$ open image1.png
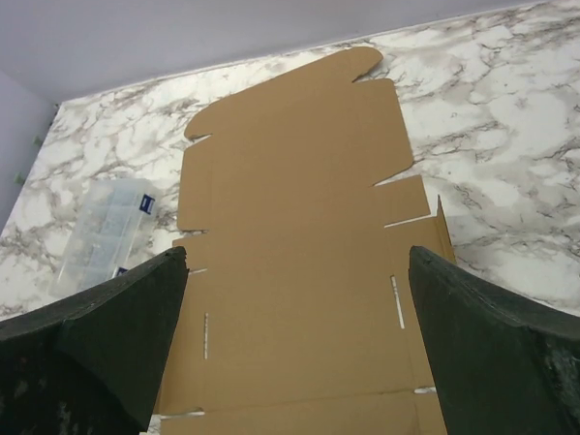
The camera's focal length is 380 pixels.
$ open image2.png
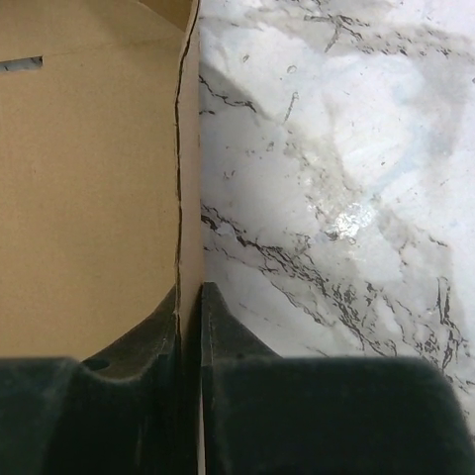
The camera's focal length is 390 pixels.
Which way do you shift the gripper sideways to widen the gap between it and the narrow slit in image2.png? right
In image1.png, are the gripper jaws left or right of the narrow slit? left
